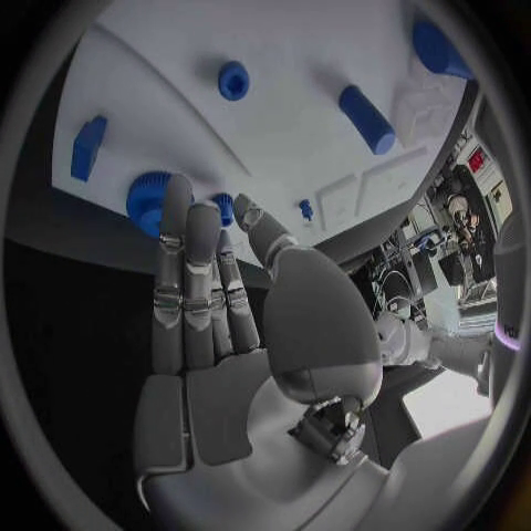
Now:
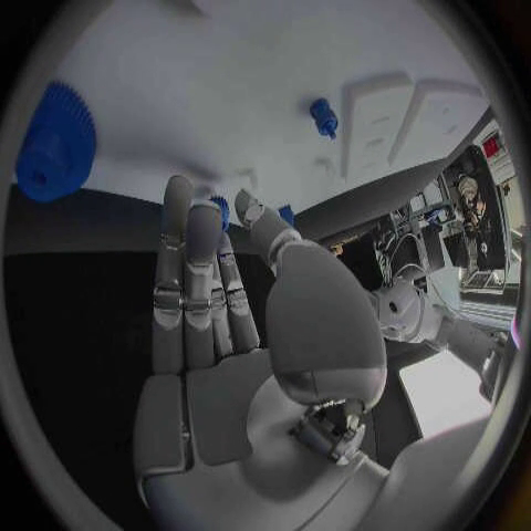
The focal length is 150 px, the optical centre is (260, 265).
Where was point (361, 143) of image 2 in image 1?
[331, 212]
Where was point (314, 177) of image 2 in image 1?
[303, 233]
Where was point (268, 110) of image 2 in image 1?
[276, 206]
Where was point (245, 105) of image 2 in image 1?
[265, 205]
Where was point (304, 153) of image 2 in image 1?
[296, 222]
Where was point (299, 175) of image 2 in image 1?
[293, 233]
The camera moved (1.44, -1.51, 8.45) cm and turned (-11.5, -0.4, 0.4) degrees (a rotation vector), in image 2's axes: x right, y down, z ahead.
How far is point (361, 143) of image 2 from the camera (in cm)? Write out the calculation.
Match in image 1: (331, 212)
Lens distortion: too large to triangulate
Depth by eye ~ 9.7 cm
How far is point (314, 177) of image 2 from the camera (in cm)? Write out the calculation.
Match in image 1: (303, 233)
Lens distortion: too large to triangulate
Depth by eye ~ 15.2 cm
